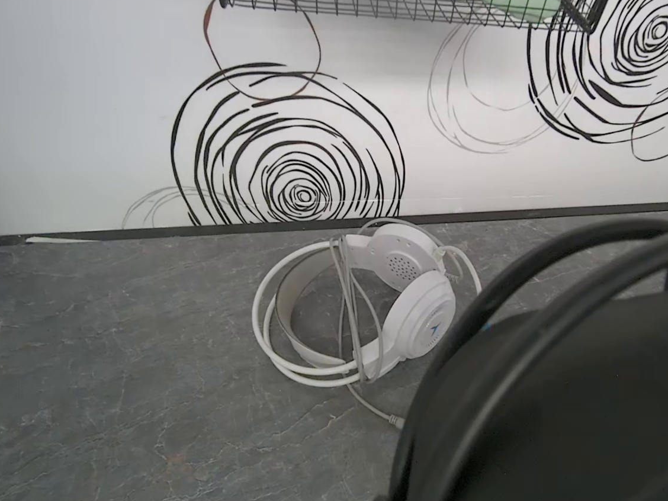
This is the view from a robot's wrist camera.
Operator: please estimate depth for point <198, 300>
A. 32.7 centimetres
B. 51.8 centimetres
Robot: B
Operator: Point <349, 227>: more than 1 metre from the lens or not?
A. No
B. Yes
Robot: A
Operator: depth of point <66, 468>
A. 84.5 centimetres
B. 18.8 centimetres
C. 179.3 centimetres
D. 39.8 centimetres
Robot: D
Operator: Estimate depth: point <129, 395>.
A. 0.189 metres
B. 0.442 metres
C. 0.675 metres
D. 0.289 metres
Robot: B
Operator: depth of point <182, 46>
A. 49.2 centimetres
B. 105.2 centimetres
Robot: A
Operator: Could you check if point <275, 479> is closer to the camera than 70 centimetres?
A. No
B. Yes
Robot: B
